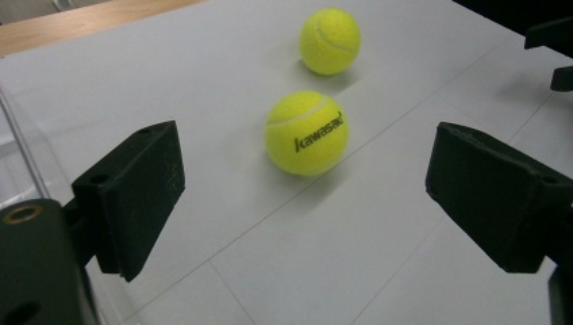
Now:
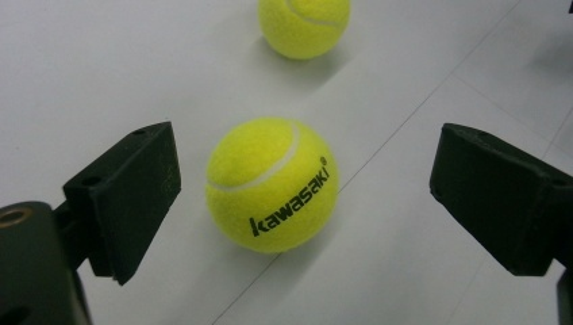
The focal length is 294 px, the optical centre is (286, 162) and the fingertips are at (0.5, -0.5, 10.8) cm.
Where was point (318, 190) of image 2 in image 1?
[336, 127]
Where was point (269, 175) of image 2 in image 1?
[308, 113]
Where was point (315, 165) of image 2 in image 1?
[335, 114]
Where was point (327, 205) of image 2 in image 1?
[342, 140]
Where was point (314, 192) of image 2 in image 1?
[333, 128]
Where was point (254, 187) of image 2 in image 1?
[299, 120]
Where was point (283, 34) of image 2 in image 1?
[315, 54]
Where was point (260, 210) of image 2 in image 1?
[302, 133]
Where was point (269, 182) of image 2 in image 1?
[308, 117]
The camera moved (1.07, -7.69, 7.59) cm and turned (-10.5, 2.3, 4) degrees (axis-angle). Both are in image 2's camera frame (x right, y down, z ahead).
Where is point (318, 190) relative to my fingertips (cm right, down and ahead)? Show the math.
Match in image 1: (336, 127)
Lens distortion: small
Without the rotation = (336, 127) rotated by (10.5, -2.3, -4) degrees = (321, 68)
Shift in y = 68 − 190 = -122 px
Pixels from centre = 68 − 162 = -94 px
Depth = (focal length × move down − pixels from centre × move ahead) ÷ shift = (294 × (-7.69) − (-94) × 7.59) ÷ (-122) = (-2260.86 − (-713.46)) ÷ (-122) = -1547.4 ÷ (-122) = 12.7 cm
Right of the camera = (x − centre x) × depth ÷ focal length = (318 − 286) × 12.7 ÷ 294 = 1.4 cm
Down from the camera = (y − centre y) × depth ÷ focal length = (190 − 162) × 12.7 ÷ 294 = 1.2 cm
From the fingertips = (right, down, depth) − fingertips = (1.4, 1.2, 12.7) − (0.5, -0.5, 10.8) = (0.9, 1.7, 1.9) cm
Between the fingers? no
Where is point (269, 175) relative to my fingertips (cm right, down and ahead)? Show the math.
Match in image 1: (308, 113)
Lens distortion: small
Without the rotation = (308, 113) rotated by (10.5, -2.3, -4) degrees = (291, 54)
Shift in y = 54 − 175 = -121 px
Pixels from centre = 54 − 162 = -108 px
Depth = (focal length × move down − pixels from centre × move ahead) ÷ shift = (294 × (-7.69) − (-108) × 7.59) ÷ (-121) = (-2260.86 − (-819.72)) ÷ (-121) = -1441.14 ÷ (-121) = 11.9 cm
Right of the camera = (x − centre x) × depth ÷ focal length = (269 − 286) × 11.9 ÷ 294 = -0.7 cm
Down from the camera = (y − centre y) × depth ÷ focal length = (175 − 162) × 11.9 ÷ 294 = 0.5 cm
From the fingertips = (right, down, depth) − fingertips = (-0.7, 0.5, 11.9) − (0.5, -0.5, 10.8) = (-1.2, 1.0, 1.1) cm
Between the fingers? maybe
